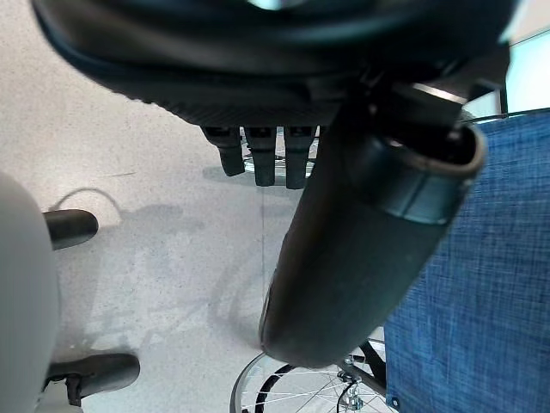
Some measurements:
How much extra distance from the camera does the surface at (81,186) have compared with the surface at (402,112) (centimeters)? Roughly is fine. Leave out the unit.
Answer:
47
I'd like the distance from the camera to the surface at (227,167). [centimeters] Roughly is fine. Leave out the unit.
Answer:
17
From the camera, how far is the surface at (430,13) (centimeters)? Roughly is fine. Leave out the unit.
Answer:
5
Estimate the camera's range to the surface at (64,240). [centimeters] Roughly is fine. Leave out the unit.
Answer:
48
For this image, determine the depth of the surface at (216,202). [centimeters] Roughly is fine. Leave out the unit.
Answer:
64
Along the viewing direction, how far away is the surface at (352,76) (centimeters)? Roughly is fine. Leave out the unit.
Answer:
6
